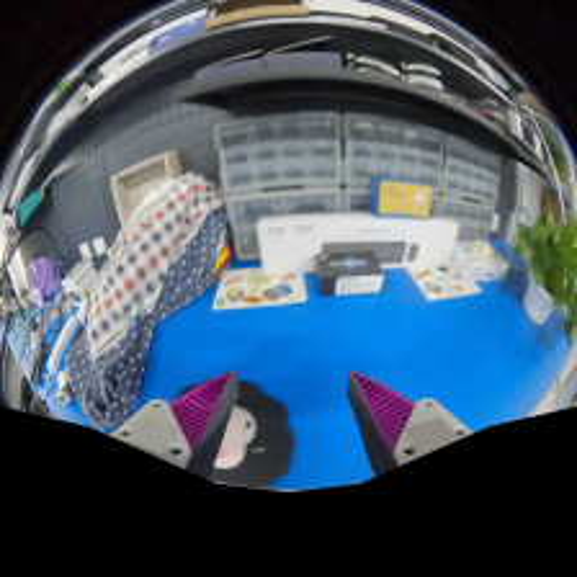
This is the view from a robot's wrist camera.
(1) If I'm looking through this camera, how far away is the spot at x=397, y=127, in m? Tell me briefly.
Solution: The z-distance from the camera to the spot at x=397, y=127 is 0.382 metres.
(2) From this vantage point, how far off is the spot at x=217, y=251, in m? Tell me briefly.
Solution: The spot at x=217, y=251 sits 0.543 metres from the camera.
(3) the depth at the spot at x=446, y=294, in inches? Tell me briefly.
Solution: Along the camera's viewing axis, the spot at x=446, y=294 is 18.0 inches out.
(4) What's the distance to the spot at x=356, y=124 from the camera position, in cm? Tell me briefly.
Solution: The spot at x=356, y=124 sits 39.1 centimetres from the camera.
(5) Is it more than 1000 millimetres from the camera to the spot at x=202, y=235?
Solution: Nope
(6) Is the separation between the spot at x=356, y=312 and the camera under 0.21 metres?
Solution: Nope
